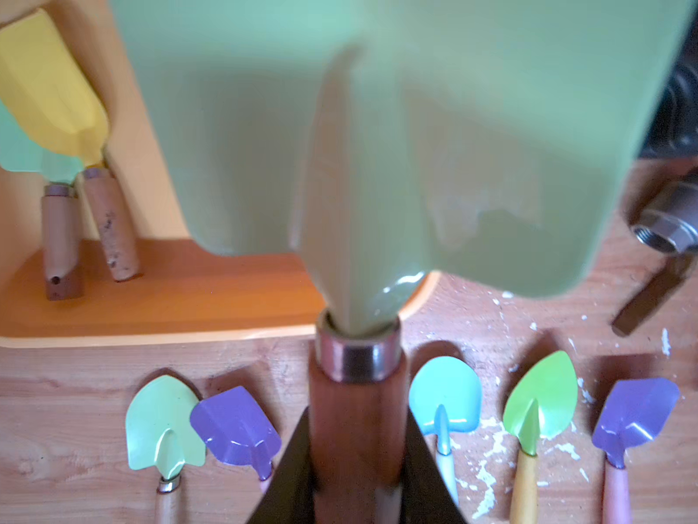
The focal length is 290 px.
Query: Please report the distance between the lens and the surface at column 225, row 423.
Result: Roughly 0.293 metres.
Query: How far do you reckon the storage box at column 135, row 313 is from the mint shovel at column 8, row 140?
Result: Roughly 0.159 metres.
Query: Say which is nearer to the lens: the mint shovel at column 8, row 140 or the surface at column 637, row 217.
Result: The mint shovel at column 8, row 140.
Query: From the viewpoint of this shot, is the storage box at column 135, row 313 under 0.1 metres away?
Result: Nope.
